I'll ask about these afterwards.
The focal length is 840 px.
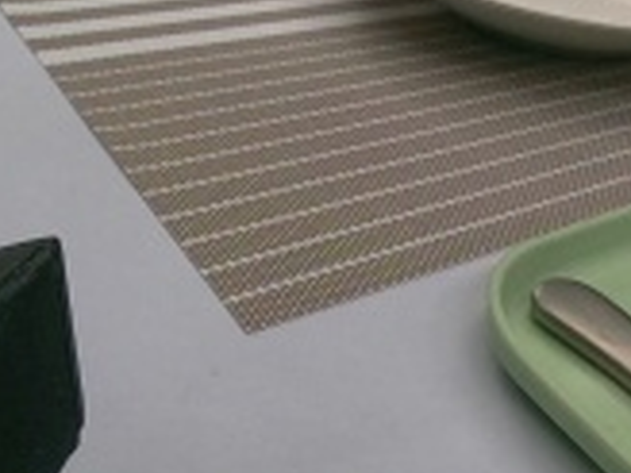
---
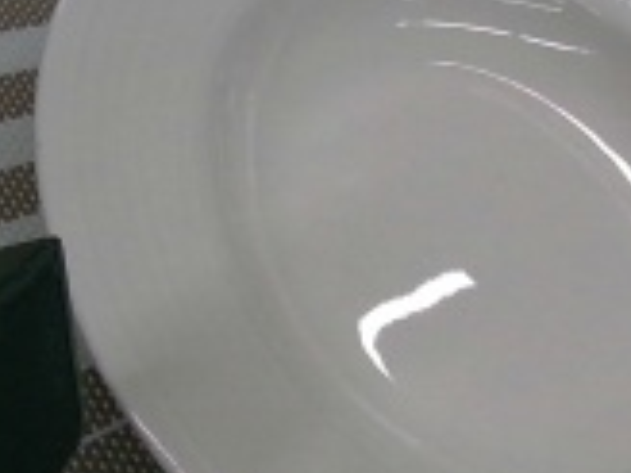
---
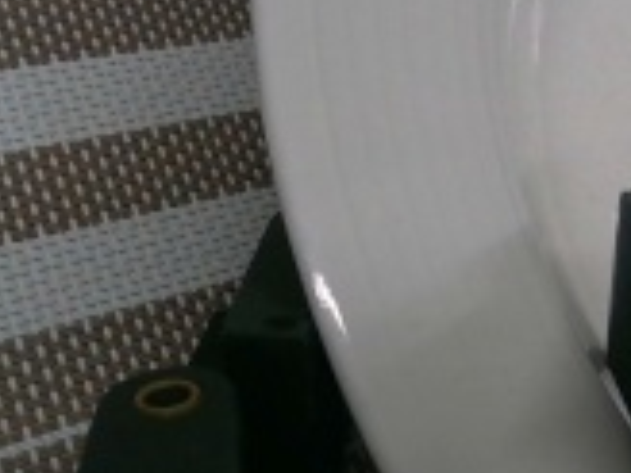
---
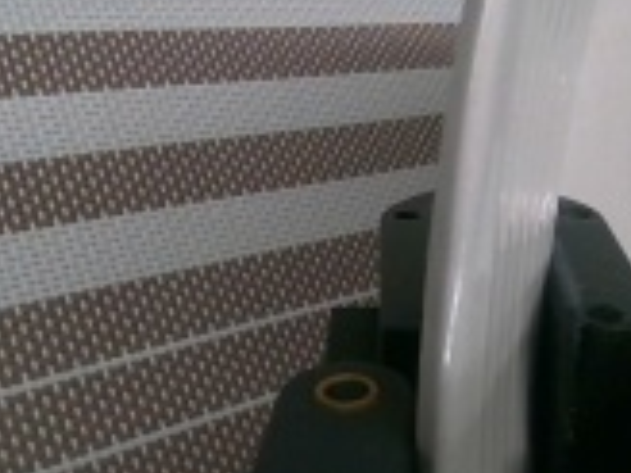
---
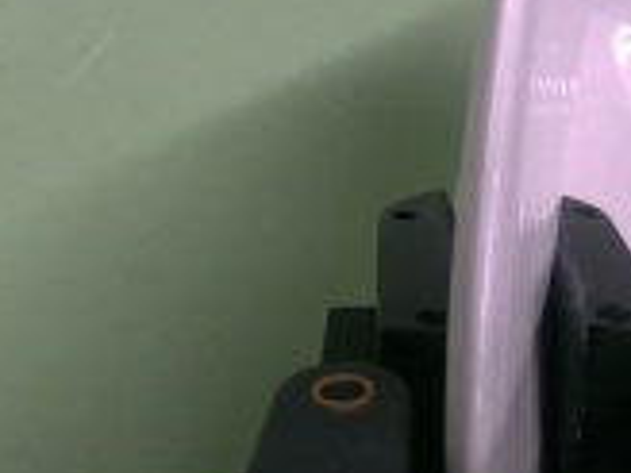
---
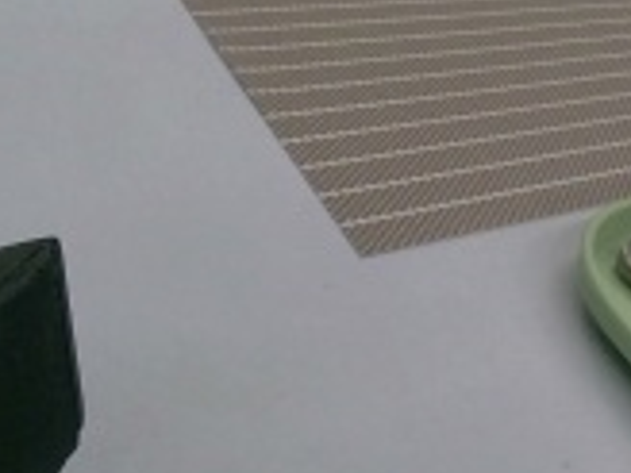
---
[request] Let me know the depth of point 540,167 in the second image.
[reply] approximately 220 millimeters
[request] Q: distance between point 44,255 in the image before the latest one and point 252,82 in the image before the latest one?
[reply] approximately 49 millimeters
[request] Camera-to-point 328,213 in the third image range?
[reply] approximately 75 millimeters
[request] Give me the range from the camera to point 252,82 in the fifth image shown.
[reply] approximately 144 millimeters
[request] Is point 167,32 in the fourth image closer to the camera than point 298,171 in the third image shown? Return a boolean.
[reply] false
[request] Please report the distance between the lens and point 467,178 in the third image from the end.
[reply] approximately 74 millimeters
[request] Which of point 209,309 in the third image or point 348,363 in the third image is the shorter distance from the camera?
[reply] point 348,363 in the third image
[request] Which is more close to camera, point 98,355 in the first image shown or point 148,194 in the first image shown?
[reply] point 98,355 in the first image shown
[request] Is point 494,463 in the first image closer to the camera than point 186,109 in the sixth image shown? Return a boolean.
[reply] true
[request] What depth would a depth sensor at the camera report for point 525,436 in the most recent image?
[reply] approximately 181 millimeters
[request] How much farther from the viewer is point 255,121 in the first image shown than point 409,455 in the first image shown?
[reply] approximately 108 millimeters
